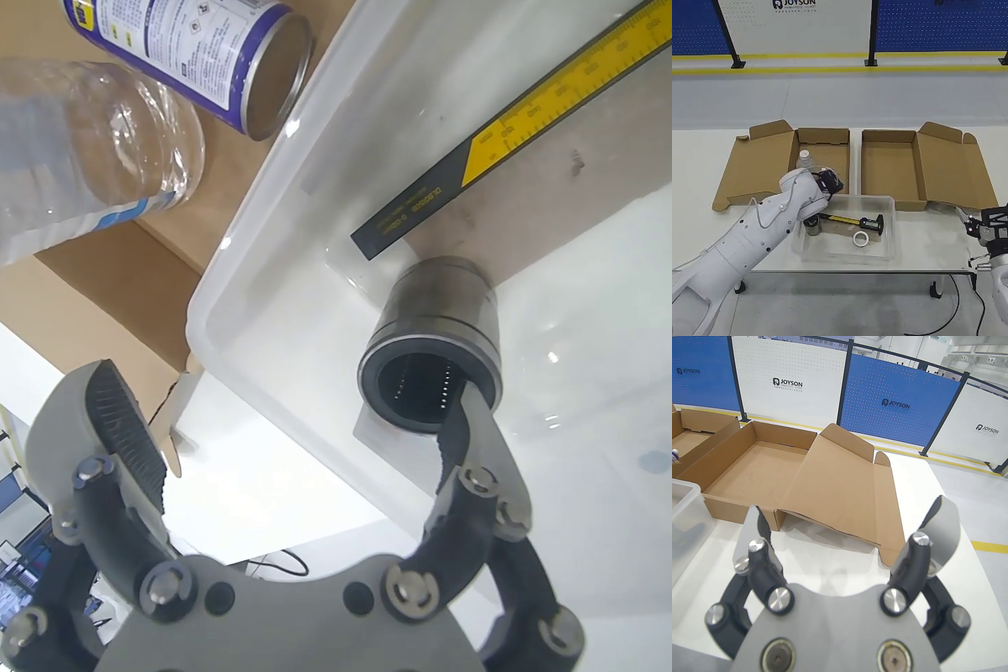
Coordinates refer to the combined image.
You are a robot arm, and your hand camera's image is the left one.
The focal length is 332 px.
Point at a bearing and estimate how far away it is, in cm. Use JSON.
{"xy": [430, 331], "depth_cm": 11.4}
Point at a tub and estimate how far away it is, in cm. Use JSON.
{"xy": [269, 194], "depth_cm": 7.8}
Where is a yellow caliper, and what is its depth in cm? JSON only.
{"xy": [543, 117], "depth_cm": 10.9}
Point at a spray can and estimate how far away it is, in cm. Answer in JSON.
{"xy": [183, 47], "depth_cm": 10.8}
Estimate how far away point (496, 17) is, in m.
0.101
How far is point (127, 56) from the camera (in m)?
0.122
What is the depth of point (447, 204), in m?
0.143
